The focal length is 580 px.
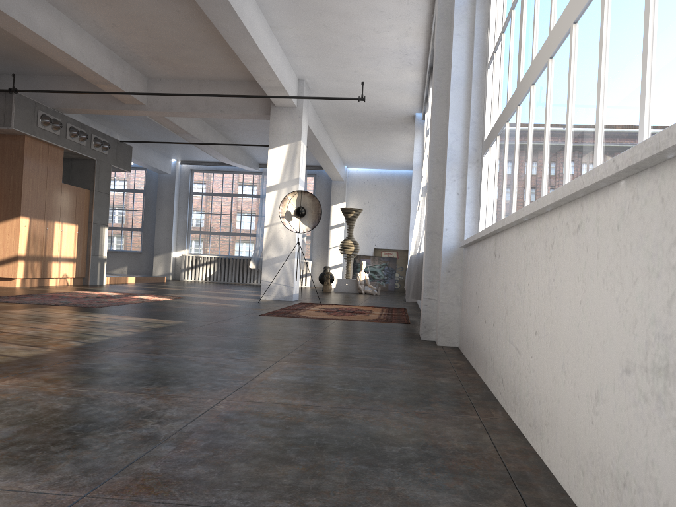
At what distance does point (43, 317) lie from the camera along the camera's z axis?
5.50 meters

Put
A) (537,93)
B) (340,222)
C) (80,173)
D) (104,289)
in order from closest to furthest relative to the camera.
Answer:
1. (537,93)
2. (104,289)
3. (80,173)
4. (340,222)

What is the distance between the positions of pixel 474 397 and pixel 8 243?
1023 centimetres

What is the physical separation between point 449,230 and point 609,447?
366 cm

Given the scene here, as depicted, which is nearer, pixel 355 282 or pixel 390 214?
pixel 355 282

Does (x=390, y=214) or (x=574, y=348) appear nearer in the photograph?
(x=574, y=348)

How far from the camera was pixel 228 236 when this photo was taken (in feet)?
64.3

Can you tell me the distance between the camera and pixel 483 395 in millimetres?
2907

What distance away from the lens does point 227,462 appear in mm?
1733

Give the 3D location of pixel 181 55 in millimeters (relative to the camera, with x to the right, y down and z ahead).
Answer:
(-2978, -3447, 9573)

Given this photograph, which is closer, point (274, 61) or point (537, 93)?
point (537, 93)

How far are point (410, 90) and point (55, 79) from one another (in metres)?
6.64

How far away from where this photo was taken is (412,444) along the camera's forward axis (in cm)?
201

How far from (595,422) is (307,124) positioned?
1016 cm

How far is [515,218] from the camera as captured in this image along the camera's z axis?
2.39m

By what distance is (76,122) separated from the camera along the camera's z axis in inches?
464

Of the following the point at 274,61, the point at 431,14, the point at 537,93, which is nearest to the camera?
the point at 537,93

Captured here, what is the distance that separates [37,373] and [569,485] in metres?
2.53

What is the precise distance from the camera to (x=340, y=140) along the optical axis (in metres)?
15.2

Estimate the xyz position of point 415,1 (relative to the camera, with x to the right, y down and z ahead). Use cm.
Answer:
(65, -328, 725)

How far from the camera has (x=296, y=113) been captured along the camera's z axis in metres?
10.5

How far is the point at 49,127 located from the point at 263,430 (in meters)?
10.8

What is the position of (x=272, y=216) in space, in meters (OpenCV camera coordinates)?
(-1.62, -0.90, 10.47)
